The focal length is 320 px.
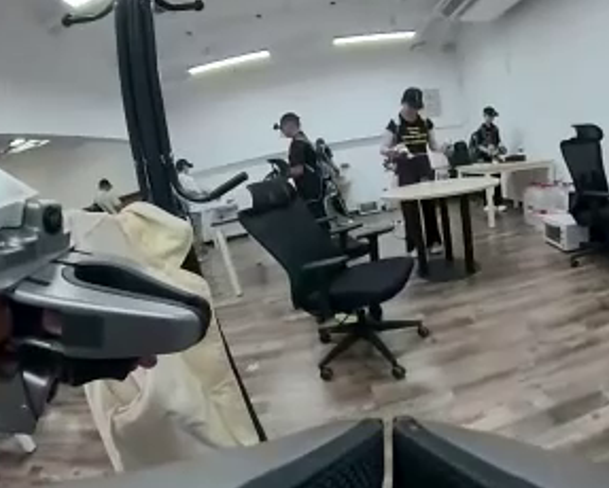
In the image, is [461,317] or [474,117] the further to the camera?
[474,117]

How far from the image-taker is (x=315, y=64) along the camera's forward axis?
5291 millimetres

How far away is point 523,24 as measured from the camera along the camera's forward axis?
307.4cm

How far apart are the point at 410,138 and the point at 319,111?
10.212 feet

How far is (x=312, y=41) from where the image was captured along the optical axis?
16.713 feet

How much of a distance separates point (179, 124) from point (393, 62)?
12.710ft

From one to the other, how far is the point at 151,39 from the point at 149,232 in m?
0.28

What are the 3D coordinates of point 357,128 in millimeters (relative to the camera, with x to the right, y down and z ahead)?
(876, -2058, 5537)

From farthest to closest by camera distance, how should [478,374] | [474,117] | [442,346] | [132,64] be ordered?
[474,117]
[442,346]
[478,374]
[132,64]

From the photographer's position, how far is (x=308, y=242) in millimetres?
1827

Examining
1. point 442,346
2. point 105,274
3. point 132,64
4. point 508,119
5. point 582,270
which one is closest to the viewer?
point 105,274

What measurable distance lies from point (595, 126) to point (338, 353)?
2.55 m

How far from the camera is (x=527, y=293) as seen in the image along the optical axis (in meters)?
1.77

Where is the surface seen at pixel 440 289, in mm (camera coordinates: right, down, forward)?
(989, 335, 2207)

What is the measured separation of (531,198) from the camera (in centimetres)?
304.7

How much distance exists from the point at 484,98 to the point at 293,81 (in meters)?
3.21

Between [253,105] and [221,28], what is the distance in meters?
1.41

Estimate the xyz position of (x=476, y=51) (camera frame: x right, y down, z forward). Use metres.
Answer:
(2.635, -3.254, 4.399)

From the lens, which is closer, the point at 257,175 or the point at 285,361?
the point at 285,361

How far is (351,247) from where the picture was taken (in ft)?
7.17

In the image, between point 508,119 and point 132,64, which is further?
point 508,119

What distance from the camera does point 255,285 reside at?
3455 millimetres

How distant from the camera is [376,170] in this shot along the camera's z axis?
5779 millimetres
